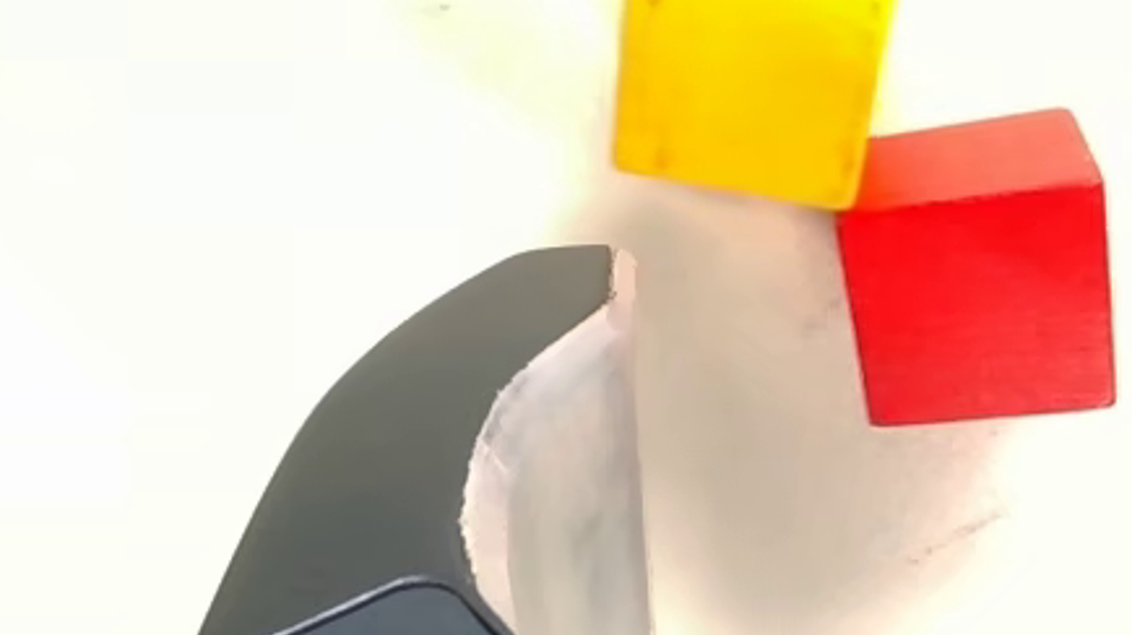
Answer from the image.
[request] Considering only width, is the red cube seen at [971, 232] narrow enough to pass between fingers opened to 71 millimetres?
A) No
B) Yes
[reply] B)
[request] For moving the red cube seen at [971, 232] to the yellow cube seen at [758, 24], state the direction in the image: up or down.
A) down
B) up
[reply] B)
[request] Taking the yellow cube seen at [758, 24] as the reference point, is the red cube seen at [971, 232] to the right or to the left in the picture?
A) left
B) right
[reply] B)
